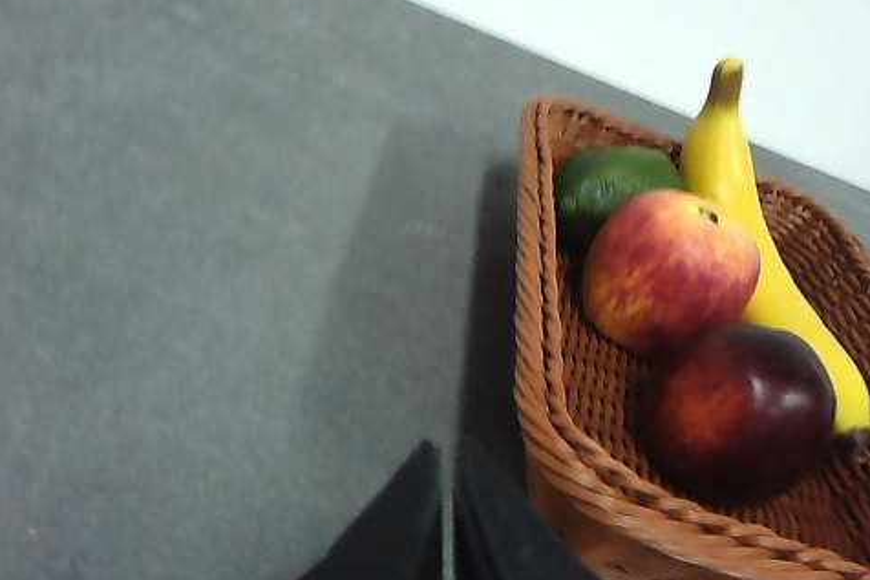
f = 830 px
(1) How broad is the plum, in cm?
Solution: 7 cm
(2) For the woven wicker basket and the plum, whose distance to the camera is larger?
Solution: The plum
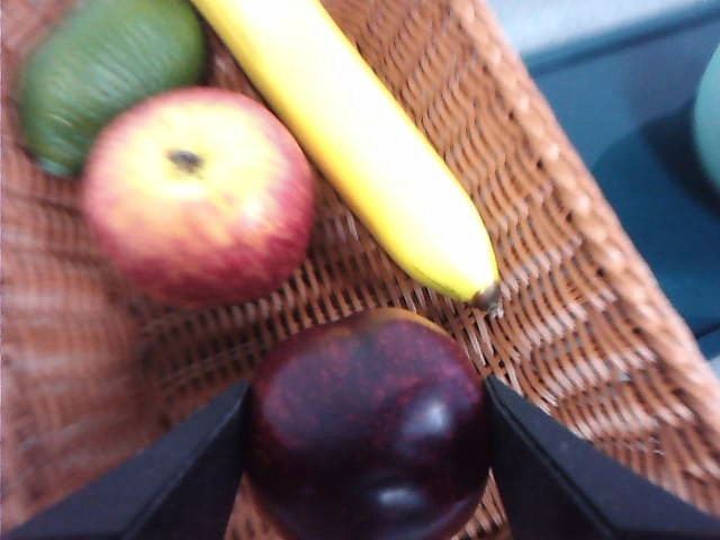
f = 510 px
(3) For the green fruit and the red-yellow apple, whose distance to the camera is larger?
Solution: The green fruit
